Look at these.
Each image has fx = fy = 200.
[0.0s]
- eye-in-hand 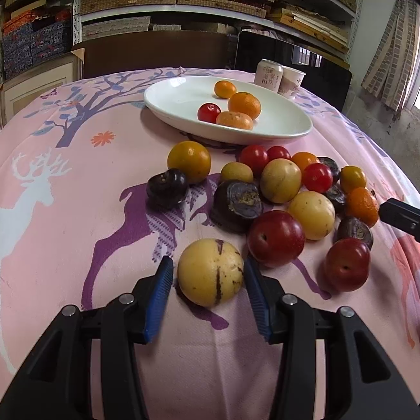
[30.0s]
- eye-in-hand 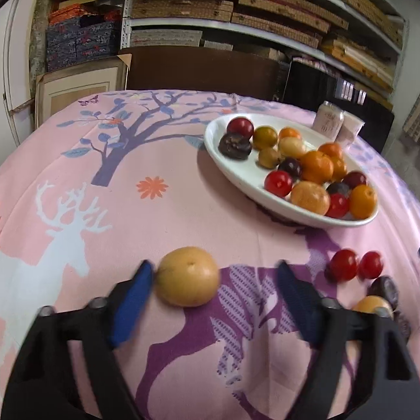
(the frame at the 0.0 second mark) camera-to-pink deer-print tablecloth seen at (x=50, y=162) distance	6.9 inches
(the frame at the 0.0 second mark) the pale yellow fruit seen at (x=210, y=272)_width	1.5 inches
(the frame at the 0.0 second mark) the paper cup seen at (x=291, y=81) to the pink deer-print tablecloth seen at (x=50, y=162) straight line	20.9 inches
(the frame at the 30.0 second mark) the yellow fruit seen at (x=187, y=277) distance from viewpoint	4.2 inches
